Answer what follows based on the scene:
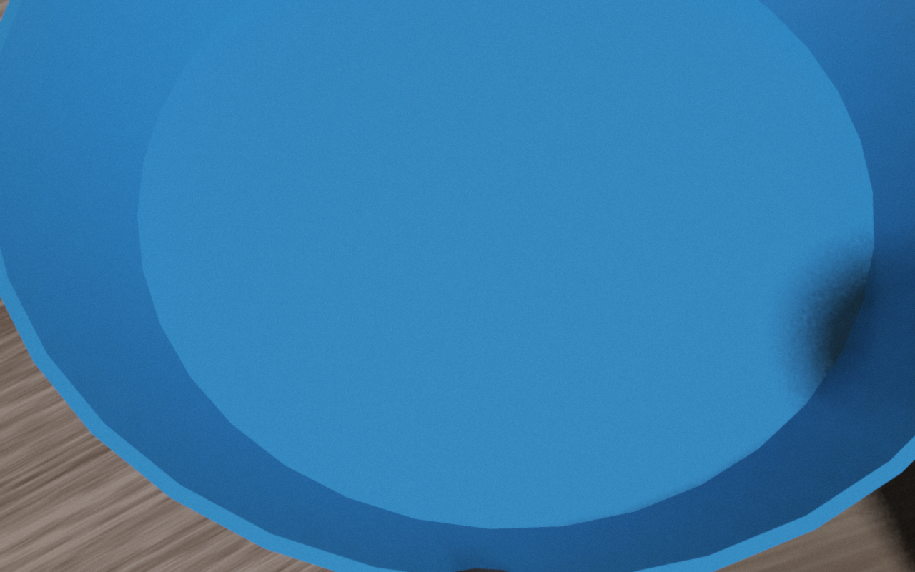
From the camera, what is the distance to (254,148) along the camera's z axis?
12.82 inches

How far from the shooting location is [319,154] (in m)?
0.324

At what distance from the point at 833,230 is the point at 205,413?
0.159 meters

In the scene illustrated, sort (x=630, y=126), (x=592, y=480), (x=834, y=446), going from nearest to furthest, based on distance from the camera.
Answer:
(x=834, y=446) → (x=592, y=480) → (x=630, y=126)

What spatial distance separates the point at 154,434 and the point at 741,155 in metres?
0.164

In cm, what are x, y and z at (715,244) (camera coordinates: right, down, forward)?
(6.4, -1.0, 31.0)

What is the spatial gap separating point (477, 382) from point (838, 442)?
8.1 cm

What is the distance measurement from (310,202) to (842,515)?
0.147 meters

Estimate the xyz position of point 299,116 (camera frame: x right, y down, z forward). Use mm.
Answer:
(-41, -45, 331)

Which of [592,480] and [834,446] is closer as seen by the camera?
[834,446]

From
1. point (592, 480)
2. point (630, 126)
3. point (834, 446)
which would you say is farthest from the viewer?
point (630, 126)

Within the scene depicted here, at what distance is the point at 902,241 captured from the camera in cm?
30.0

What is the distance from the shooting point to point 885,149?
0.317m

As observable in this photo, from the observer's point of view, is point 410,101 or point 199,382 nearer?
point 199,382

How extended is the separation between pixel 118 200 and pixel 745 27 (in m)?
0.173

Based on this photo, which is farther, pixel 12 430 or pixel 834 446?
pixel 12 430

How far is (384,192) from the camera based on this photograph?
318 mm

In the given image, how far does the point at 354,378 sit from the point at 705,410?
0.081 meters

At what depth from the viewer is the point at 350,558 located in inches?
9.07

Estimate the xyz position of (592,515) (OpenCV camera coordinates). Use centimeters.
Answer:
(3.0, 5.0, 27.6)

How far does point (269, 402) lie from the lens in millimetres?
290

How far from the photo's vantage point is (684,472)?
11.05 inches

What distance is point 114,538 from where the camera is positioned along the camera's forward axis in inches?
11.02
